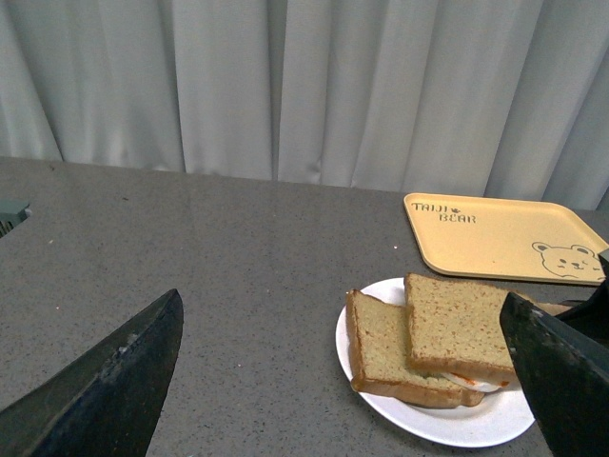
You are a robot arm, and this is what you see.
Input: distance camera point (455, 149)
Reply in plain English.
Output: 26 inches from the camera.
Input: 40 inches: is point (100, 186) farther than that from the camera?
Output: nope
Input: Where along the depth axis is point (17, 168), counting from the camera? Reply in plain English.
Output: The camera is 29 inches from point (17, 168).
